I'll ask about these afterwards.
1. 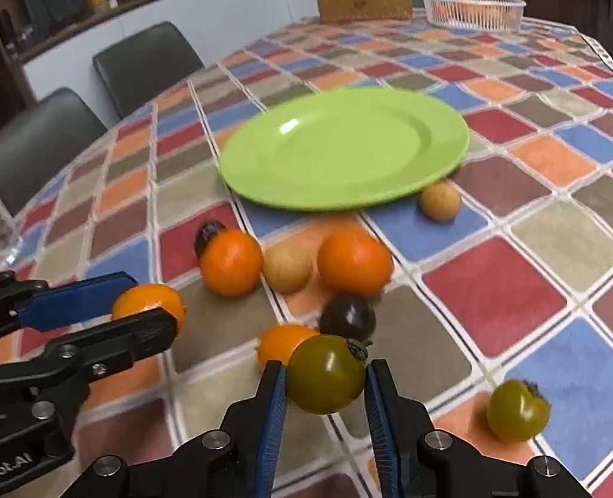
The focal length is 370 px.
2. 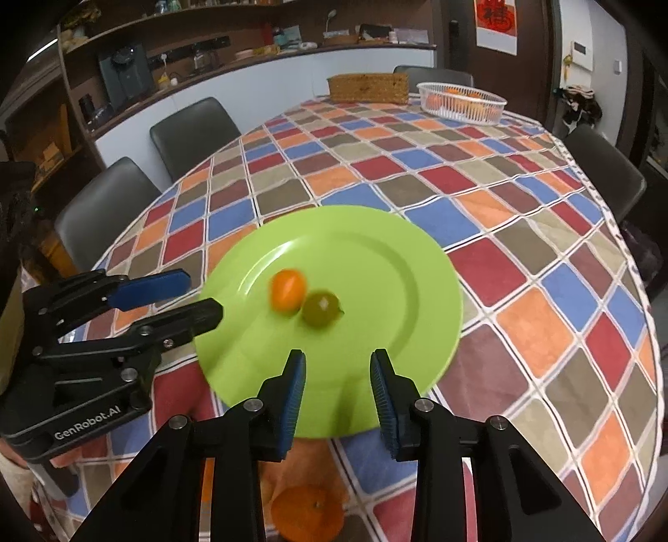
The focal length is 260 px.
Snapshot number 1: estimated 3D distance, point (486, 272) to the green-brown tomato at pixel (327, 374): 136 mm
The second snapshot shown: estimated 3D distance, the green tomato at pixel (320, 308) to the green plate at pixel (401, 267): 82 mm
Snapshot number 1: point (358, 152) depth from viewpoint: 311 mm
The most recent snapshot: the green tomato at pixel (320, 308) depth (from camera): 182 mm
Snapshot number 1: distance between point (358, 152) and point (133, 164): 290 mm
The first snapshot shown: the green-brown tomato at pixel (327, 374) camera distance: 110 mm
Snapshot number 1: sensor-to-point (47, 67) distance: 784 mm
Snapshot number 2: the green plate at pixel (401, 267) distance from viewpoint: 217 mm
